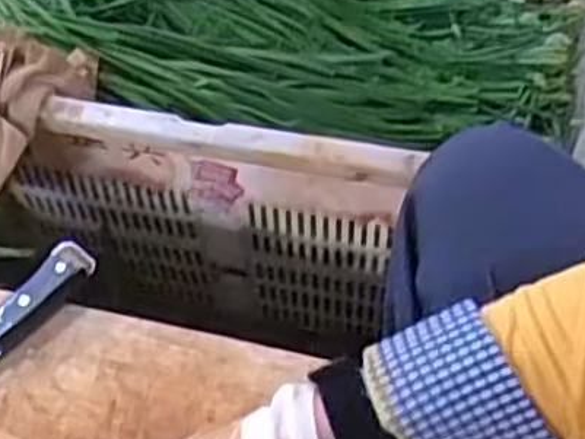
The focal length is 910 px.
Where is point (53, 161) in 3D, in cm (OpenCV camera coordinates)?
(-21.2, -5.2, 79.2)

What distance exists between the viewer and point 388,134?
2.963 ft

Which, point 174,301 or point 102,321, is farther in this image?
point 174,301

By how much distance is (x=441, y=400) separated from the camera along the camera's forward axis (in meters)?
0.406

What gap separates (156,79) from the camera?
0.833 metres

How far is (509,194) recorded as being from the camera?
59.2 cm

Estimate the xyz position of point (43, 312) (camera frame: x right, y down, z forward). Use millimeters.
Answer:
(-163, 60, 591)

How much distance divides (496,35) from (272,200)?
342 mm

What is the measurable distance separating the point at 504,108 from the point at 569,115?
0.220ft

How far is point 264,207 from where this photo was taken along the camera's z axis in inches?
30.96

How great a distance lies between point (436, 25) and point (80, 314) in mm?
545

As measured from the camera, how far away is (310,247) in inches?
32.56

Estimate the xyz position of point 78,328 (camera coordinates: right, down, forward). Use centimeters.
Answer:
(-13.9, 7.0, 58.8)

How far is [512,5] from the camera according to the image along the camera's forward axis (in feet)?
3.081

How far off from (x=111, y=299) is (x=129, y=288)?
27 mm

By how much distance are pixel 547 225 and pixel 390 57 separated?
1.320 ft

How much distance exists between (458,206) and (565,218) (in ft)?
0.221

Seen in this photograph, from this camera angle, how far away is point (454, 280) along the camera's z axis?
0.618 metres

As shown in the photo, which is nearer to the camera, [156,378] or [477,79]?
[156,378]

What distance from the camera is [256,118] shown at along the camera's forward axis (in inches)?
33.42
